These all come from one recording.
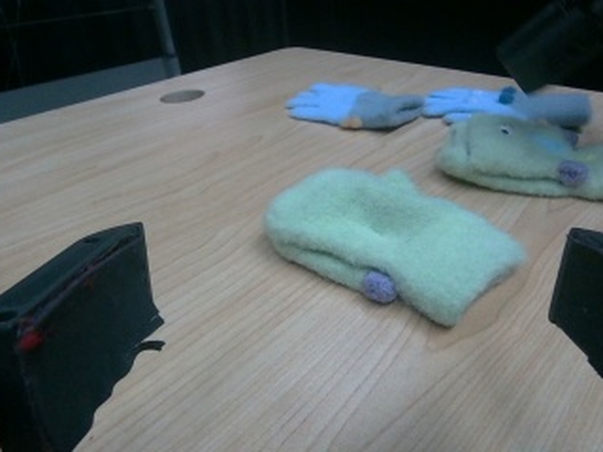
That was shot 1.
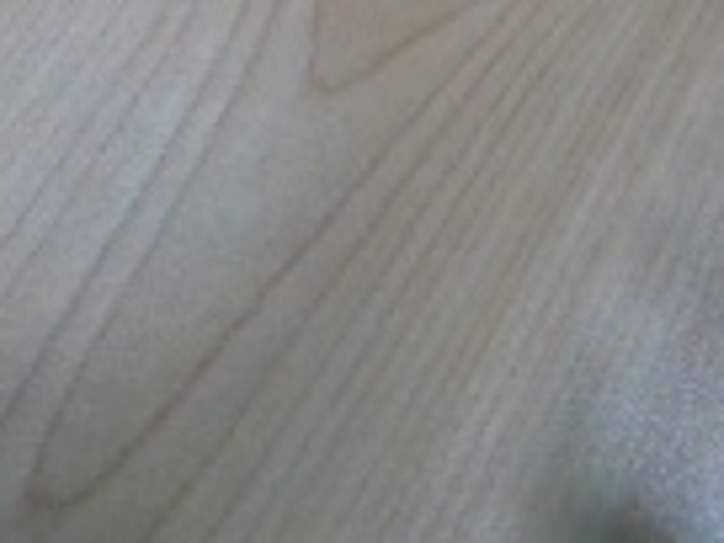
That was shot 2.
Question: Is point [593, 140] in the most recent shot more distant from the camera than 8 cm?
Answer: yes

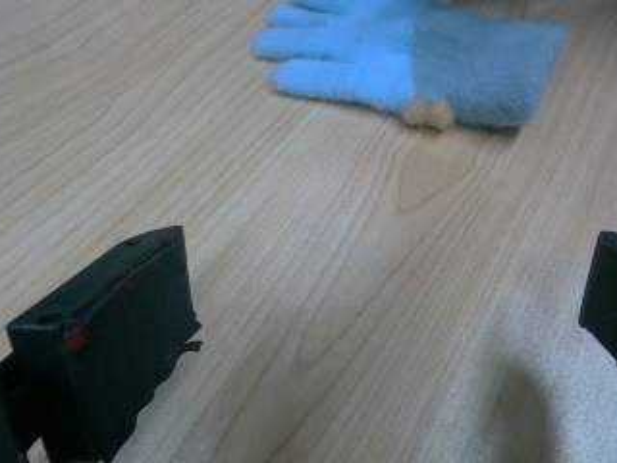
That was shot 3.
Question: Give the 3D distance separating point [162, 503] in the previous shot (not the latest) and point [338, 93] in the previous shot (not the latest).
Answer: approx 5.3 cm

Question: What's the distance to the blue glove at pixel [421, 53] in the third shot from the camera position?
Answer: Somewhere near 16.3 cm.

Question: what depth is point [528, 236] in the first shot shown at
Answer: 21.1 cm or so.

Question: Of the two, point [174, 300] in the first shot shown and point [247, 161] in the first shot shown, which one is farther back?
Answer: Point [247, 161] in the first shot shown is the more distant one.

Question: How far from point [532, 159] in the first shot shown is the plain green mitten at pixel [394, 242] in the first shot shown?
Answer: roughly 11.9 cm

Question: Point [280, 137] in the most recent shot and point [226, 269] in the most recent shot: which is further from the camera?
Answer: That's point [280, 137] in the most recent shot.

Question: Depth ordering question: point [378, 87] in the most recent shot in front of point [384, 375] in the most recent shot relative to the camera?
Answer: no

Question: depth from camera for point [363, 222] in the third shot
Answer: Maybe 13.5 cm.

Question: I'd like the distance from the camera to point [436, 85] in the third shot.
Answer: About 15.2 cm.

